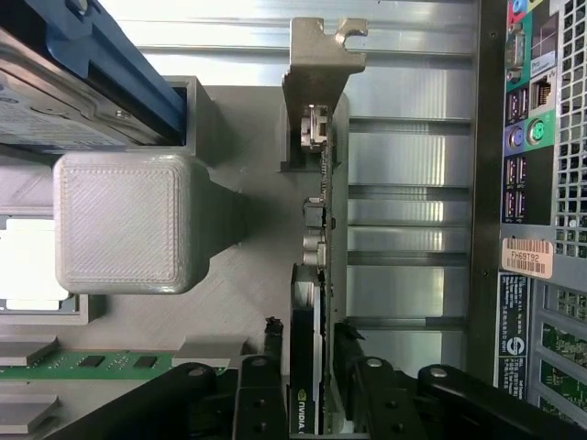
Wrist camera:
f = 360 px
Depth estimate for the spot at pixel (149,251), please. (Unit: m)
0.068 m
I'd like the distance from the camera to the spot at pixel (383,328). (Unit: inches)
8.6 in
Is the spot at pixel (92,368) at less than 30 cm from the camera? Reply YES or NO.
YES
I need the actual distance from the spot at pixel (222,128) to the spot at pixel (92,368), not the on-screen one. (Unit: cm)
14.8 cm
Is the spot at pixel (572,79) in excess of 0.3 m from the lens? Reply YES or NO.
NO
